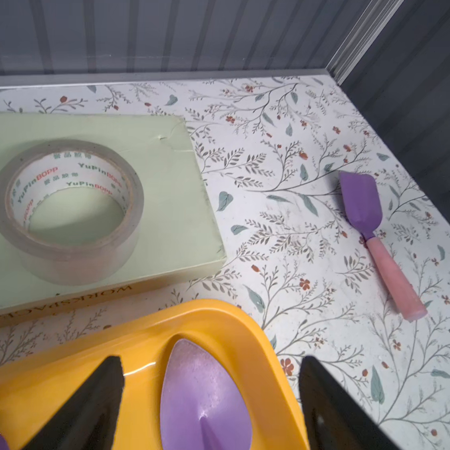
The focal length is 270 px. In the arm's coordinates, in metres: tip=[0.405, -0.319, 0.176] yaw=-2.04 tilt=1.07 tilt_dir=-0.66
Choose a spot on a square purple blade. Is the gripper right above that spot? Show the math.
Square purple blade: pixel (359, 186)
Spot straight below the gripper: (147, 386)
Error right in the image ≈ 0.276 m
Error up in the image ≈ 0.239 m
Image right, in the arm's axes = (cos(yaw), sin(yaw)) = (cos(-2.04), sin(-2.04)) = (-0.452, -0.892)
Image up, in the arm's axes = (-sin(yaw), cos(yaw)) = (0.892, -0.452)
Move = error right · image right + error up · image up = 0.276 · (-0.452, -0.892) + 0.239 · (0.892, -0.452) = (0.088, -0.354) m
New position = tip + move = (0.405, -0.319) + (0.088, -0.354) = (0.493, -0.673) m
Length of the move = √(0.088² + (-0.354)²) = 0.365 m
Lined up (within 0.02 m)? 0.365 ≥ 0.02, so no
